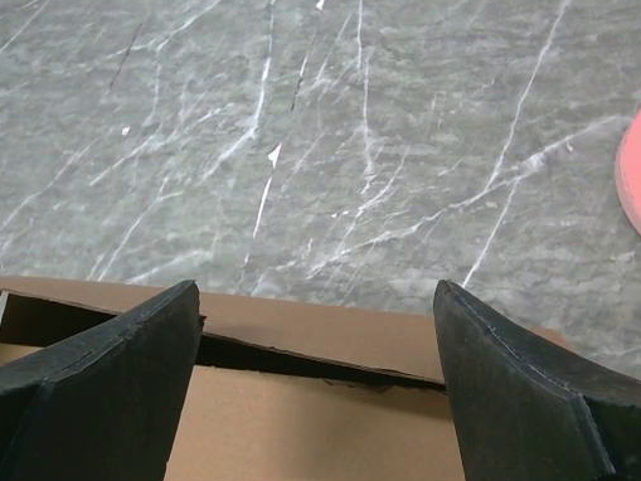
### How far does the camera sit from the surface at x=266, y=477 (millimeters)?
193

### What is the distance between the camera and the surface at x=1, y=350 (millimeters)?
215

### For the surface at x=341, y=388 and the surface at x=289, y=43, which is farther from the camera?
surface at x=289, y=43

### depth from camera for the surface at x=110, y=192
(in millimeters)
502

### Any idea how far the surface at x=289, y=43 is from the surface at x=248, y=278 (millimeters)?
265

